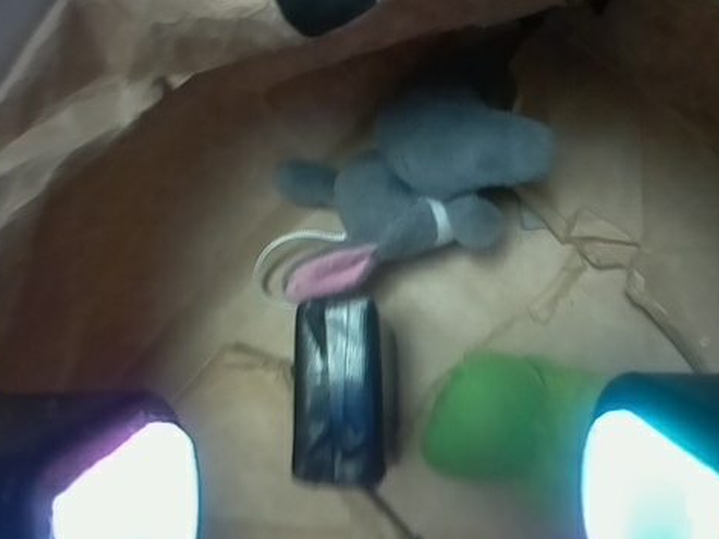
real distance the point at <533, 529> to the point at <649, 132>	130 millimeters
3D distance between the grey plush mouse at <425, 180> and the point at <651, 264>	79 millimeters
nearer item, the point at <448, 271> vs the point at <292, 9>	the point at <292, 9>
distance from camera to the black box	129 millimeters
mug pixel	mug not visible
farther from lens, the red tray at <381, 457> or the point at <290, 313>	can't see any red tray
